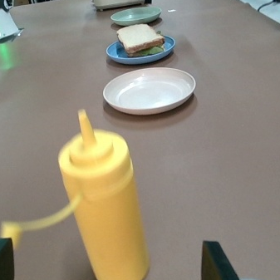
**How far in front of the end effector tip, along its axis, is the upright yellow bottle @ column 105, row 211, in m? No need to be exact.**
0.09 m

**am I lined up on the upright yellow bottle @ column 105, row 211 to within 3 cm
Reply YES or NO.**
YES

